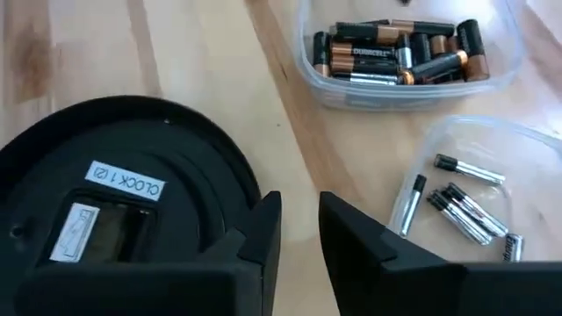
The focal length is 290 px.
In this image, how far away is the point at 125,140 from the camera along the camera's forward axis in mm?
190

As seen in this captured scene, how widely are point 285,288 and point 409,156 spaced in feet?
0.424

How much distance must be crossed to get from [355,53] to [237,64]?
100 millimetres

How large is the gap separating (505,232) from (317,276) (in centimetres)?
12.5

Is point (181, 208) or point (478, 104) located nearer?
point (181, 208)

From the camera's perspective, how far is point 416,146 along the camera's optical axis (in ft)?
0.699

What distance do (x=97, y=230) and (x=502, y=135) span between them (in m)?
0.284

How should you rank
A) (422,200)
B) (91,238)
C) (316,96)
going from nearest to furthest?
1. (91,238)
2. (422,200)
3. (316,96)

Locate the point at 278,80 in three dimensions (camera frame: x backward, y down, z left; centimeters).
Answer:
(-24.1, -6.6, 0.1)

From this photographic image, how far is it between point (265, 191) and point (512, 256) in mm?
164

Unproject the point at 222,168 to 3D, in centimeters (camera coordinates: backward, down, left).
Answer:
(-19.2, 0.7, 3.9)

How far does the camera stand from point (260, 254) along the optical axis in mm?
61

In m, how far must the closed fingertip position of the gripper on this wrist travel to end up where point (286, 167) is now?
0.107

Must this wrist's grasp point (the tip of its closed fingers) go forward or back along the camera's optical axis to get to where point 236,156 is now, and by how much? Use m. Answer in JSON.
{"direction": "forward", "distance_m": 0.082}

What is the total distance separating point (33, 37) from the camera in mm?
283

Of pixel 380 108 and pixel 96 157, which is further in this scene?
pixel 380 108

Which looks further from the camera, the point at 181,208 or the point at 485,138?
the point at 485,138

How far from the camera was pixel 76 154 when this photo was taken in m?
0.187

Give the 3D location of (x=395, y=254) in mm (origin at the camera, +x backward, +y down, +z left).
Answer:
(-61, 21, -25)

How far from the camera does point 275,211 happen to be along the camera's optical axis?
8.6 centimetres

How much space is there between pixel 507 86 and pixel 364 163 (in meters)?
0.132

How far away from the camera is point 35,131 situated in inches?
7.36

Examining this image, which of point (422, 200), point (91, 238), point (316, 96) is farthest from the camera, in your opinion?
point (316, 96)

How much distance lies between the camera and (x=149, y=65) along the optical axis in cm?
25.8

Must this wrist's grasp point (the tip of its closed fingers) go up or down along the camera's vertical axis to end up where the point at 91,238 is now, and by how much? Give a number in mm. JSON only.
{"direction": "down", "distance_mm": 28}

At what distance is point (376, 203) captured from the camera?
20.2 cm

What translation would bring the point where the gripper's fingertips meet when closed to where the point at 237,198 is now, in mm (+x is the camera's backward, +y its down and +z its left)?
(-77, 8, 39)
